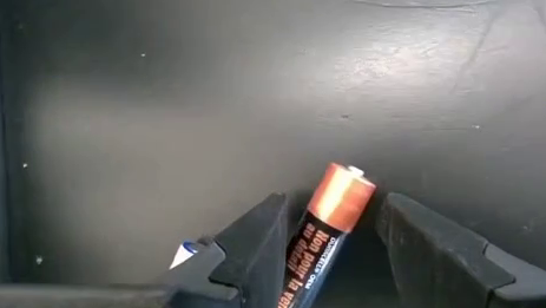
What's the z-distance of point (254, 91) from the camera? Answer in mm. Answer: Roughly 124mm.
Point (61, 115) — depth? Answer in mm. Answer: I'd estimate 146mm.
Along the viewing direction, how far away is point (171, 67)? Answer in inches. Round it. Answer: Depth: 5in.
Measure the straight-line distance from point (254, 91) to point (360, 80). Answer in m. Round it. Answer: About 0.03m, straight-line.
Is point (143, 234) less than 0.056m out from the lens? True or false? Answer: False.
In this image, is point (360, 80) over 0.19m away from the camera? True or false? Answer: False.
